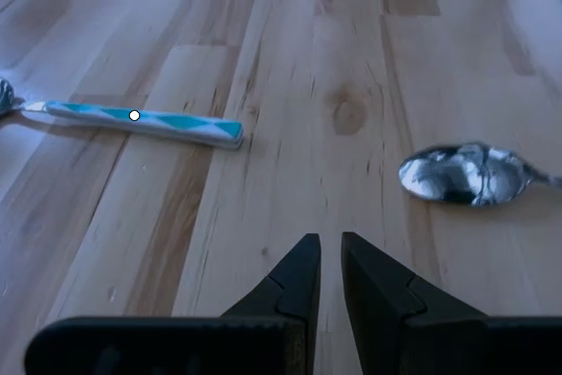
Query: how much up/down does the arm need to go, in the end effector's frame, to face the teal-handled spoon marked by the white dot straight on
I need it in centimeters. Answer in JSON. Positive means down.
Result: {"down_cm": -3.4}
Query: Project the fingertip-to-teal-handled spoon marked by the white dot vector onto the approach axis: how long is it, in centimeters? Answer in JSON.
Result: {"value_cm": 6.9}
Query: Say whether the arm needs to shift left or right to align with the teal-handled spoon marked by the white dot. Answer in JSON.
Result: {"value": "left"}
